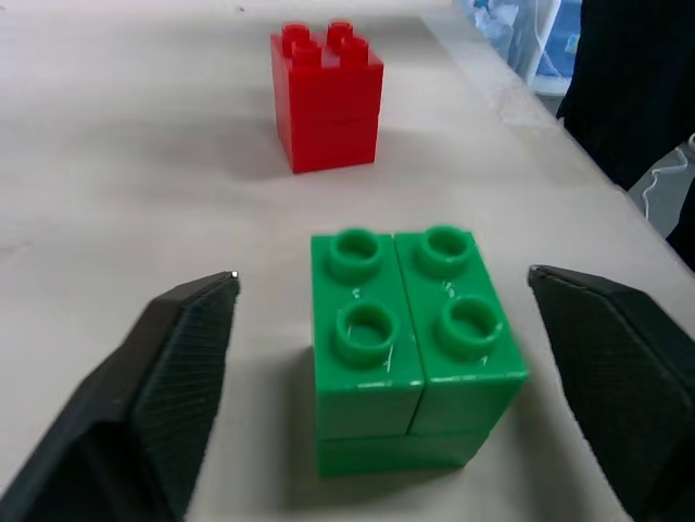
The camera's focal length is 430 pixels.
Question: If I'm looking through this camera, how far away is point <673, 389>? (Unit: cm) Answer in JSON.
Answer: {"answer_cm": 5.8}

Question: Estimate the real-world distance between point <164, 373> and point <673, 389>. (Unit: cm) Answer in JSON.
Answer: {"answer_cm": 7.2}

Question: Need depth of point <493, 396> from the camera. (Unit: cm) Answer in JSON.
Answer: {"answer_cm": 7.0}

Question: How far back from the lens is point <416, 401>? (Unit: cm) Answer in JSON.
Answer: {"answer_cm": 7.0}

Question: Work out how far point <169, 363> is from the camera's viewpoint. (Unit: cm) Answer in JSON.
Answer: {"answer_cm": 6.4}

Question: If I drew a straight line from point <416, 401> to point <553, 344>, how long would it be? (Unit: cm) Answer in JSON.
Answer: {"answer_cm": 3.9}

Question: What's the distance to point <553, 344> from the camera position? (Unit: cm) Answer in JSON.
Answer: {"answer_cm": 9.1}

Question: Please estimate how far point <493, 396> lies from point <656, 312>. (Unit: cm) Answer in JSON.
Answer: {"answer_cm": 3.0}

